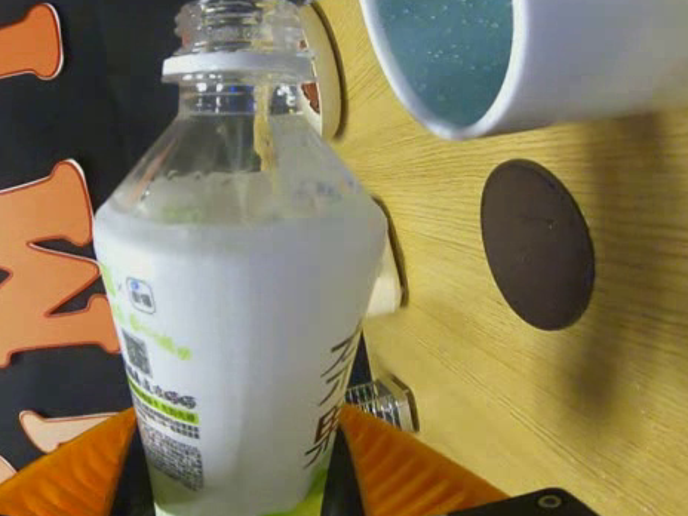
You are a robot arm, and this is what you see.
The distance from the camera to the dark round coaster at (536, 243) comes out to 0.24 m.
In camera coordinates, pixel (70, 107) has a depth of 0.60 m.
The distance from the camera to pixel (282, 255) comes out to 0.08 m.
The range from the camera to pixel (335, 355) is 0.10 m.
The distance between the lens and pixel (596, 156) is 0.18 m.
The range from the camera to pixel (272, 291) is 0.08 m.
Along the camera's viewing axis, pixel (638, 343) is 0.18 m out.
